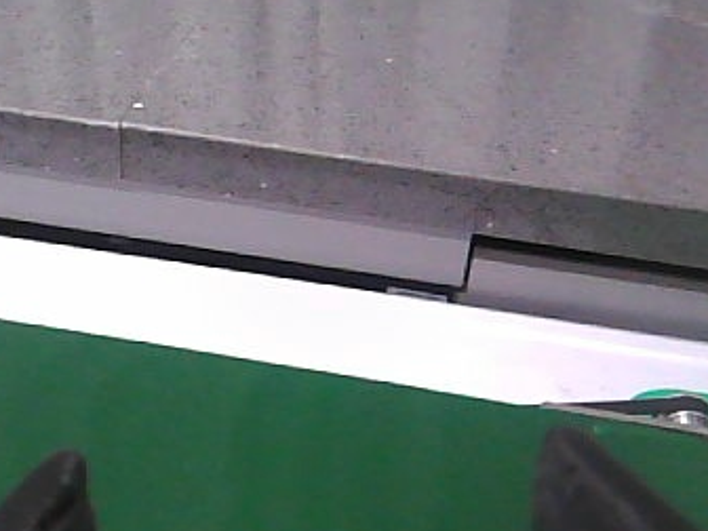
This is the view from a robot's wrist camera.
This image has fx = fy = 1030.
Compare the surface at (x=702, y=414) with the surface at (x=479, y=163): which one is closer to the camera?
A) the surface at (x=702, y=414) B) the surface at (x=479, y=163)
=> A
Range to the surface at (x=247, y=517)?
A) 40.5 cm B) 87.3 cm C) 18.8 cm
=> A
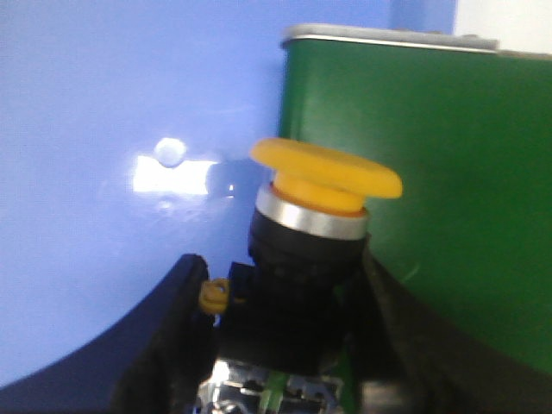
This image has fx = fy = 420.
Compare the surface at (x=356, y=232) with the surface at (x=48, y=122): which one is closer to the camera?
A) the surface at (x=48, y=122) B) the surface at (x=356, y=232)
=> B
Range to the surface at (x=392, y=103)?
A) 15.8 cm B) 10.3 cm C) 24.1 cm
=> A
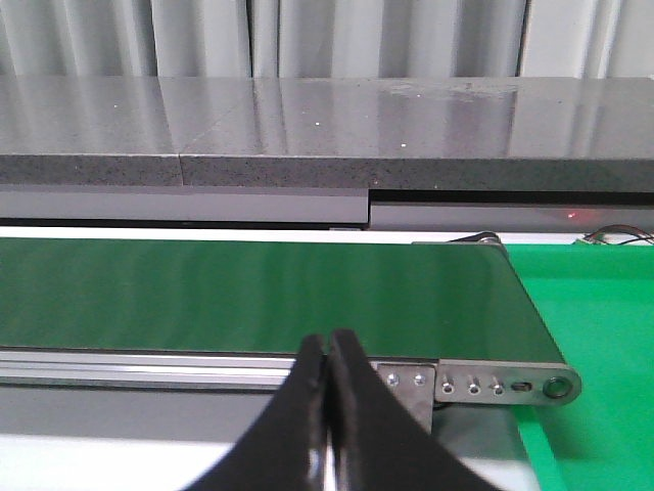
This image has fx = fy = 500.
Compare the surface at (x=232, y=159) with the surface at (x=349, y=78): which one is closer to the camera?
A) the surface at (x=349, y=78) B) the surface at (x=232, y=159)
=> B
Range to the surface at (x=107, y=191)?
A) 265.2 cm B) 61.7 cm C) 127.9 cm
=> B
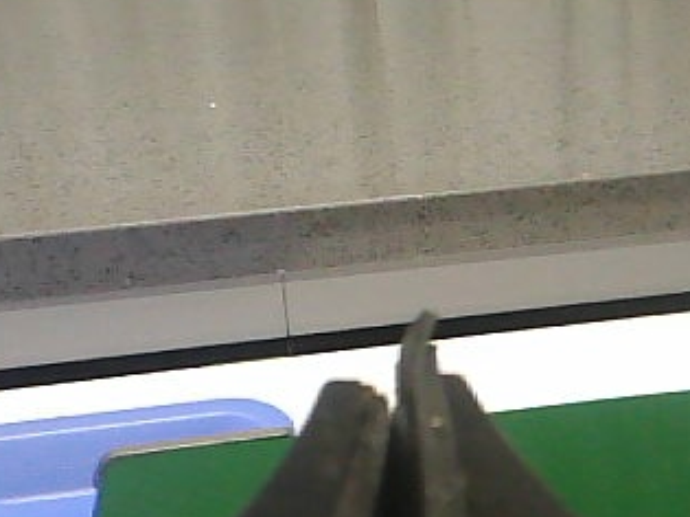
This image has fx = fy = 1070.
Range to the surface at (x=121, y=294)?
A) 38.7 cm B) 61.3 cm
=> B
